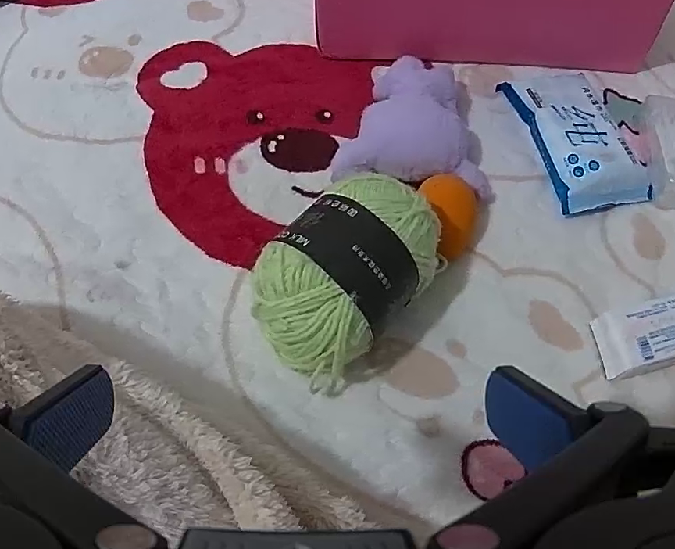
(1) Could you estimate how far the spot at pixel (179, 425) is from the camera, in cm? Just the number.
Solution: 26.8
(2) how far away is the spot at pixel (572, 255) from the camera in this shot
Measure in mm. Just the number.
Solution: 368
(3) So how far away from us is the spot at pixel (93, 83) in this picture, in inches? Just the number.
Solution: 16.4
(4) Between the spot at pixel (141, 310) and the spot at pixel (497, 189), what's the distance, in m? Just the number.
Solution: 0.245
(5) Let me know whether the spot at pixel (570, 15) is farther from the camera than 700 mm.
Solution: No
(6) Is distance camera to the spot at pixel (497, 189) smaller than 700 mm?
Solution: Yes
